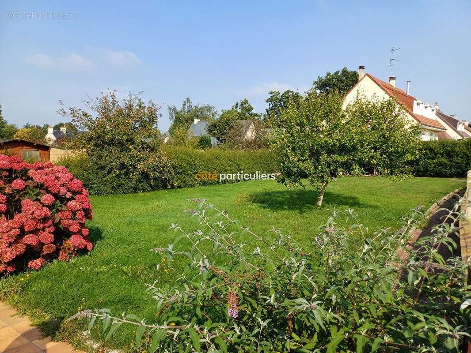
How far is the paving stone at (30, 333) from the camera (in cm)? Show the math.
Edges: (26, 339), (39, 330)
Physical size: about 15.0 cm
Size in the image = sqrt((39 - 26)^2 + (339 - 330)^2) = 16 px
Focal length: about 270 px
Distance = focal length * physical size / size in the image = 270 * 15.0 / 16 = 253.1 cm
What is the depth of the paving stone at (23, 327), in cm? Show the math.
Edges: (11, 327), (30, 322)
Physical size: about 20.0 cm
Size in the image = sqrt((30 - 11)^2 + (327 - 322)^2) = 20 px
Distance = focal length * physical size / size in the image = 270 * 20.0 / 20 = 270.0 cm
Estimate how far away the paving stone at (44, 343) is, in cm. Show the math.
Edges: (31, 342), (57, 344)
Physical size: about 24.2 cm
Size in the image = sqrt((57 - 31)^2 + (344 - 342)^2) = 26 px
Distance = focal length * physical size / size in the image = 270 * 24.2 / 26 = 251.3 cm
